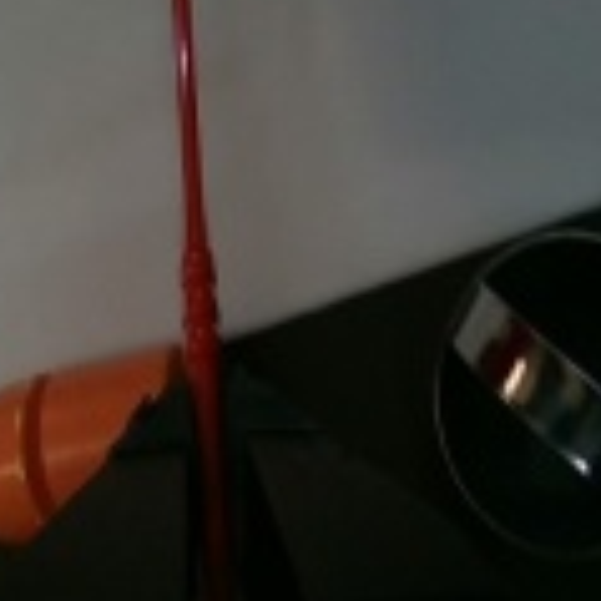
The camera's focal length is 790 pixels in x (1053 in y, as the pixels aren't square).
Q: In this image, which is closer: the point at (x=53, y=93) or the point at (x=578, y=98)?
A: the point at (x=578, y=98)
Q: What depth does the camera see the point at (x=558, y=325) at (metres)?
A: 0.216 meters
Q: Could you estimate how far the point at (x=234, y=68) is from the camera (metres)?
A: 0.235 meters
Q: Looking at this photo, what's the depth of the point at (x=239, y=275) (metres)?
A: 0.235 meters
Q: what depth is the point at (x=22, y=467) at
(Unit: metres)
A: 0.215 meters
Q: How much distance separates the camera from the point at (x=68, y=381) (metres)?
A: 0.225 meters
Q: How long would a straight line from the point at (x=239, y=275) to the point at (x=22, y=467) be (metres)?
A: 0.076 meters
